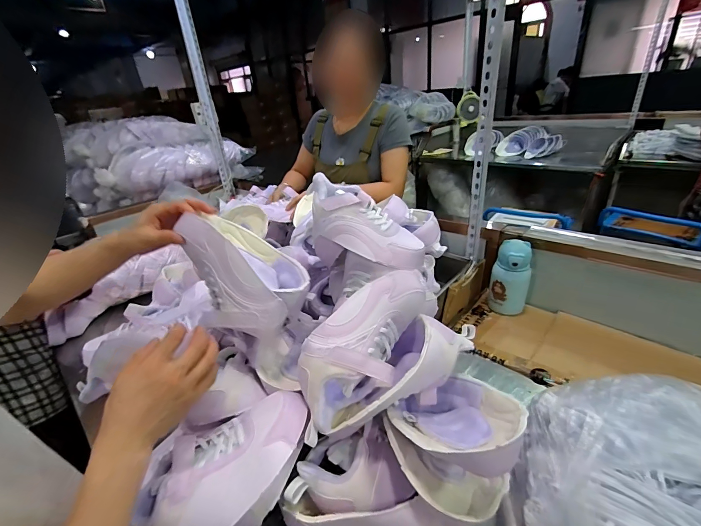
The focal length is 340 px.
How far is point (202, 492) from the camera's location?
0.38m

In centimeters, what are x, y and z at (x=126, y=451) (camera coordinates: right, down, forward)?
(-21.6, 18.2, 32.6)

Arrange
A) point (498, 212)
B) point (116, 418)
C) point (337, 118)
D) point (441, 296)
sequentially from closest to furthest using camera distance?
point (116, 418) → point (441, 296) → point (337, 118) → point (498, 212)

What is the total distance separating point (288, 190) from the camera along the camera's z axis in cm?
109.1

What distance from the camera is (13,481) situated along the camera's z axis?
11.97 inches

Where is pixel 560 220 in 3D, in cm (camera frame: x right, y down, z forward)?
(106.5, -21.4, 170.9)

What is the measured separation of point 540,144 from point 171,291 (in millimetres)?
2451

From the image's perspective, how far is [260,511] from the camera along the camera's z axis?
1.282 ft

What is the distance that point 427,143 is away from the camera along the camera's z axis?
271.7 centimetres

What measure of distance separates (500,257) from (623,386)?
37.4 centimetres

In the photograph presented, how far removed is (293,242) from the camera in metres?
0.80

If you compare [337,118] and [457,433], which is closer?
[457,433]

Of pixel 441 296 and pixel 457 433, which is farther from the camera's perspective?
pixel 441 296

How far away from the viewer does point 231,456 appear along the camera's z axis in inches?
15.85

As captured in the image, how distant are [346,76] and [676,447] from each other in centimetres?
112.5

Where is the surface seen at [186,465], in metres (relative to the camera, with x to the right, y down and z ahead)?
(-0.192, 0.236, 0.393)

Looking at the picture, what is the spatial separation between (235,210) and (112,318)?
0.52 meters

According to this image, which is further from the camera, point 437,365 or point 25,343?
point 25,343

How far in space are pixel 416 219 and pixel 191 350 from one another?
67.9 centimetres

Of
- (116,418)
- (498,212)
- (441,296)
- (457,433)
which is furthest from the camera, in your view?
(498,212)

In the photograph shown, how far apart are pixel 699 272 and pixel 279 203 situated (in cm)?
97.9

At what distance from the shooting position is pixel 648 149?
2.09 meters

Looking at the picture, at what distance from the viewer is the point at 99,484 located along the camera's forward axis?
305mm
